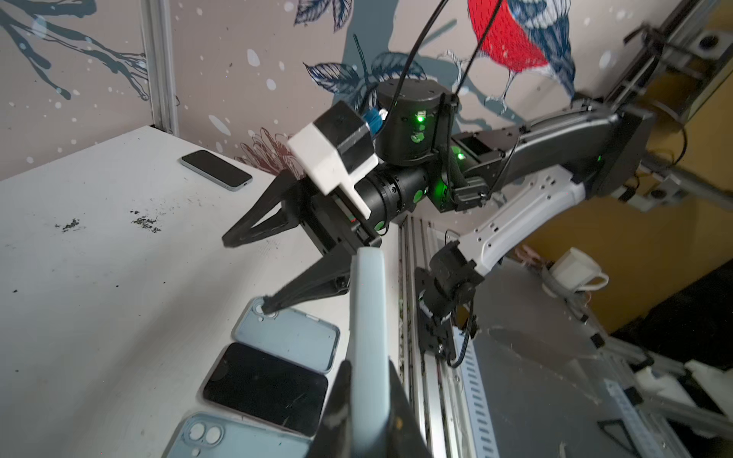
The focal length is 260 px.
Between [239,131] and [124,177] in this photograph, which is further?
[239,131]

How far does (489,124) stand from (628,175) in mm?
321

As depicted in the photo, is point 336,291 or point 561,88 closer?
point 336,291

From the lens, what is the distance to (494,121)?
0.616 m

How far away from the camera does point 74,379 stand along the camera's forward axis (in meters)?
0.282

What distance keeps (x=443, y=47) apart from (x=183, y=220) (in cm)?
61.5

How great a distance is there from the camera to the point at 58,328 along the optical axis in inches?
12.18

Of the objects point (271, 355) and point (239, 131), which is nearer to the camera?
point (271, 355)

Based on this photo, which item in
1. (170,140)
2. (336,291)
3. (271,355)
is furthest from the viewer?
(170,140)

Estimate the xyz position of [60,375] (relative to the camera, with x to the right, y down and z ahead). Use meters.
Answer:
(-0.332, 0.156, 0.281)

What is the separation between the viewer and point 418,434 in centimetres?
6.2

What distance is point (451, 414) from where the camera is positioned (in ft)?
1.322

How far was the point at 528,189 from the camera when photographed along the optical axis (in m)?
0.424

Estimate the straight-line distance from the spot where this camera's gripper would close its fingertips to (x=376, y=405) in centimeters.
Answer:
2.8

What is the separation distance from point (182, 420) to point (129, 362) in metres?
0.096

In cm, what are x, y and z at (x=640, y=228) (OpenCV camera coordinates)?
(84.7, 1.5, 79.1)

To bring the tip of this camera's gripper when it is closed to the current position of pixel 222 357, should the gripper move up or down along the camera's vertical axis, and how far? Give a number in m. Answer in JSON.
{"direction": "down", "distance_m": 0.114}

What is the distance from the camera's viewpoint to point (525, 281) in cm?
75.2

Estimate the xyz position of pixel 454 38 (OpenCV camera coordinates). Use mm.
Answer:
(185, -357, 532)

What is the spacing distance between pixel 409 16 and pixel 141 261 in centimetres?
63.6

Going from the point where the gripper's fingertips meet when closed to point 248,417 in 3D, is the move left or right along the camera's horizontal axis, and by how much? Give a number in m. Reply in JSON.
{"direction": "left", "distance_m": 0.140}

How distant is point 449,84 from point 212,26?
21.52 inches

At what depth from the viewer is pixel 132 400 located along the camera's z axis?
286mm

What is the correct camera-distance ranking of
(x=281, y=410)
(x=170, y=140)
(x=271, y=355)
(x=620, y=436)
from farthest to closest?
1. (x=170, y=140)
2. (x=620, y=436)
3. (x=271, y=355)
4. (x=281, y=410)

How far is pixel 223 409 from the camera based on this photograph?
0.308 m

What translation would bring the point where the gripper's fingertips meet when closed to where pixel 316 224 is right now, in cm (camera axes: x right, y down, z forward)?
(-4.8, -5.0, 16.7)

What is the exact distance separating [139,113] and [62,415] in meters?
0.637
